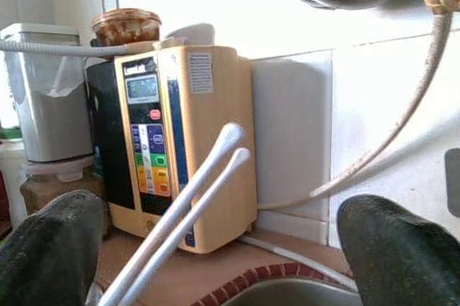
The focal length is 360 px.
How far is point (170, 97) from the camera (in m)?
0.459
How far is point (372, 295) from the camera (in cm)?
8.5
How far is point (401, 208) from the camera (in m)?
0.082
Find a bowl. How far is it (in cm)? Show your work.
Position in the image: (117, 27)
Edges: (93, 30), (159, 21)
Apparent size = √((159 - 93)² + (30 - 21)²) = 67 px
Physical size ≈ 10.9 cm
Distance from the camera = focal length × physical size / apparent size = 360 × 10.9 / 67 = 58.6 cm
